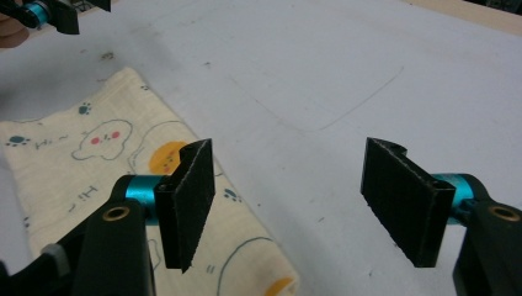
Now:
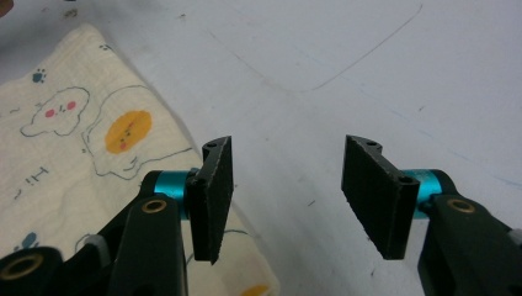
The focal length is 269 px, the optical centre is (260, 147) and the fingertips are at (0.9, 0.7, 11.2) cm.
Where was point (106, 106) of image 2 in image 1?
[149, 137]
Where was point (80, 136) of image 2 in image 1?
[126, 161]
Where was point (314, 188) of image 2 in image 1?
[323, 207]
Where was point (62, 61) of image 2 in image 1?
[106, 97]
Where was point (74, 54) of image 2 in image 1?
[118, 92]
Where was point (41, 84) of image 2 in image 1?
[86, 116]
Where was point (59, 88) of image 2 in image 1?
[104, 119]
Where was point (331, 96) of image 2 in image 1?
[335, 135]
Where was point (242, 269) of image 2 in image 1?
[272, 266]
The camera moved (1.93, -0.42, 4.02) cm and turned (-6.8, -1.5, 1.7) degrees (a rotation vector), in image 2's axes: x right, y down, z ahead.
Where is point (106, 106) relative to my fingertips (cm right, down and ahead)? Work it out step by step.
Match in image 1: (149, 137)
Lens distortion: small
Without the rotation = (149, 137) rotated by (6.8, 1.5, -1.7) degrees = (155, 108)
Disparity in x = 155 - 106 = 49 px
Pixels from centre = 155 - 260 = -105 px
Depth = (focal length * move right - pixels from centre * move ahead) / disparity = (269 * 1.93 - (-105) * 4.02) / 49 = (519.17 - (-422.1)) / 49 = 941.27 / 49 = 19.2 cm
Right of the camera = (x - centre x) * depth / focal length = (106 - 260) * 19.2 / 269 = -11.0 cm
Down from the camera = (y - centre y) * depth / focal length = (106 - 147) * 19.2 / 269 = -2.9 cm
From the fingertips = (right, down, depth) - fingertips = (-11.0, -2.9, 19.2) - (0.9, 0.7, 11.2) = (-11.9, -3.6, 8.0) cm
Between the fingers? no
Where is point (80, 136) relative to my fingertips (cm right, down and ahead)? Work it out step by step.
Match in image 1: (126, 161)
Lens distortion: small
Without the rotation = (126, 161) rotated by (6.8, 1.5, -1.7) degrees = (135, 133)
Disparity in x = 135 - 80 = 55 px
Pixels from centre = 135 - 260 = -125 px
Depth = (focal length * move right - pixels from centre * move ahead) / disparity = (269 * 1.93 - (-125) * 4.02) / 55 = (519.17 - (-502.5)) / 55 = 1021.67 / 55 = 18.6 cm
Right of the camera = (x - centre x) * depth / focal length = (80 - 260) * 18.6 / 269 = -12.4 cm
Down from the camera = (y - centre y) * depth / focal length = (136 - 147) * 18.6 / 269 = -0.8 cm
From the fingertips = (right, down, depth) - fingertips = (-12.4, -0.8, 18.6) - (0.9, 0.7, 11.2) = (-13.3, -1.5, 7.4) cm
Between the fingers? no
